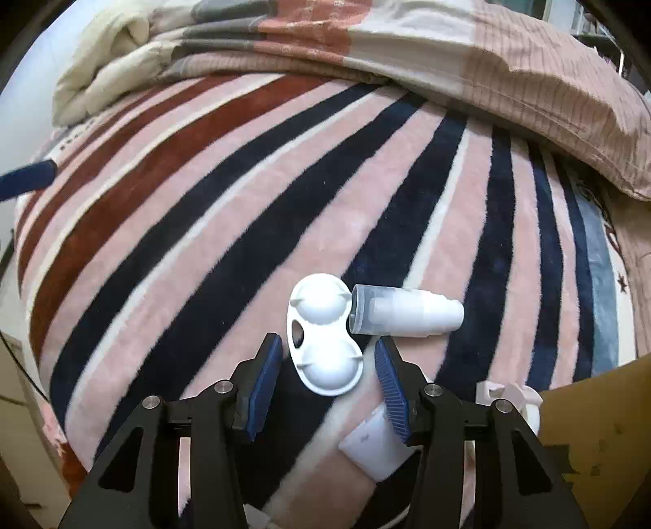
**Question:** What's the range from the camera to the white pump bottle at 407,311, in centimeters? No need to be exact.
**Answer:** ~12 centimeters

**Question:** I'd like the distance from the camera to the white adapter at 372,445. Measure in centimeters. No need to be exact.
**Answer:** ~9 centimeters

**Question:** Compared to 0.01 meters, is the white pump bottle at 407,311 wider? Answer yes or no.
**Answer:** yes

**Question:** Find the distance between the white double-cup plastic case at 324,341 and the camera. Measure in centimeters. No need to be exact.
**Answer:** ~11 centimeters

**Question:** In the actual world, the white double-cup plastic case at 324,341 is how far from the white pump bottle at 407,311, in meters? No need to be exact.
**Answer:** ~0.04 meters

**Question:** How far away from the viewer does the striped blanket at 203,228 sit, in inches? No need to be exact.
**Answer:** ~6 inches

